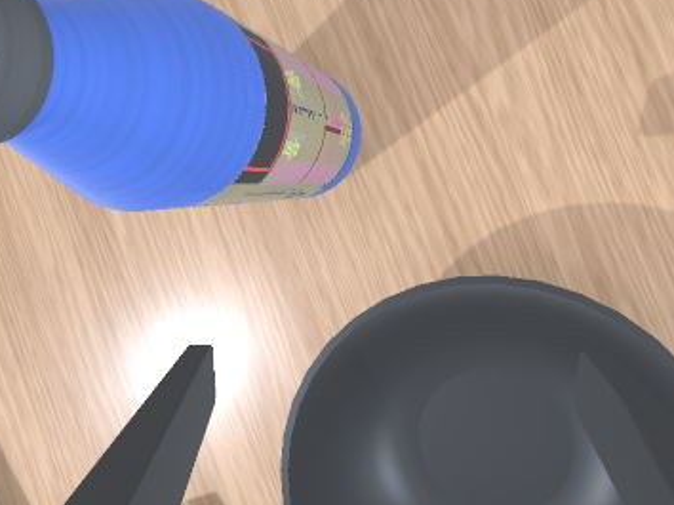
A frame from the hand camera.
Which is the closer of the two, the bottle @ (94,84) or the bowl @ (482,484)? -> The bottle
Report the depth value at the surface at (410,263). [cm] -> 26.2 cm
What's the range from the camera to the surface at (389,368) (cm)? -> 25.5 cm
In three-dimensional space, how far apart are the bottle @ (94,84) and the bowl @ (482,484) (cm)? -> 22.4 cm
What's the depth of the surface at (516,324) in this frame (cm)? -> 23.9 cm
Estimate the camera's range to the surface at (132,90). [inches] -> 4.7 in
